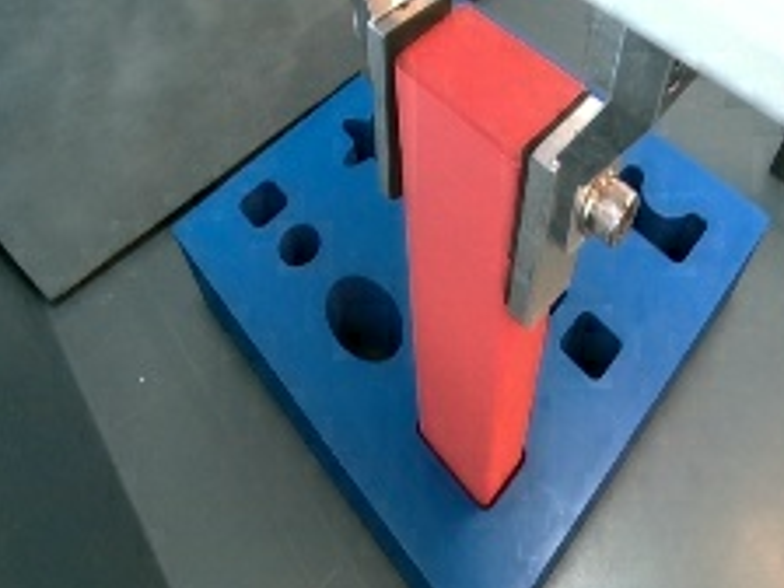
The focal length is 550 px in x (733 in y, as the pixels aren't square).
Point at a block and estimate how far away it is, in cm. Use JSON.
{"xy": [474, 96], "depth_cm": 12.4}
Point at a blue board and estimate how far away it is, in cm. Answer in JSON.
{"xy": [271, 250], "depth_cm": 28.8}
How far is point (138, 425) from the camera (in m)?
0.303
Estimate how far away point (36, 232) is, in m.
0.331
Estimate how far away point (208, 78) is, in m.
0.370
